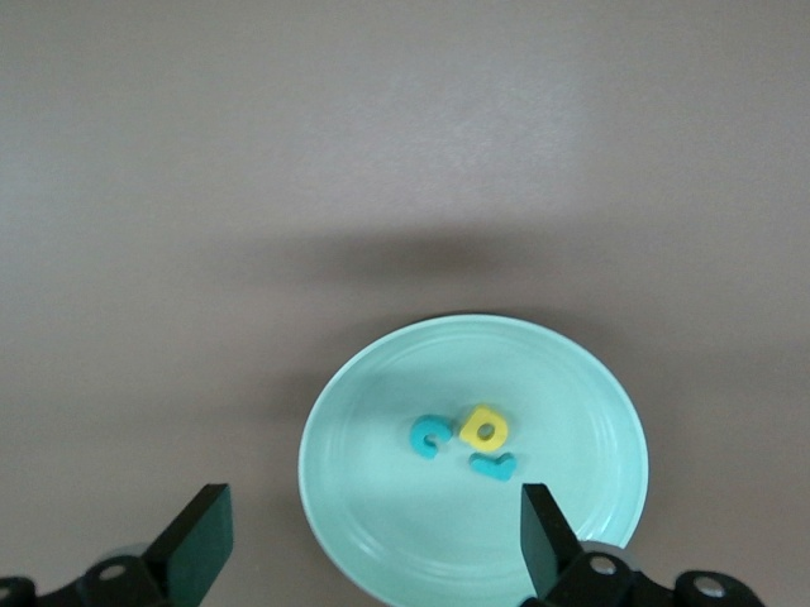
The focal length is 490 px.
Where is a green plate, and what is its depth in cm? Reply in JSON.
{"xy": [380, 507], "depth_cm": 30.7}
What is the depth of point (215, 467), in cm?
31.6
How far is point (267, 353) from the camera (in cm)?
29.7
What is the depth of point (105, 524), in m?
0.33
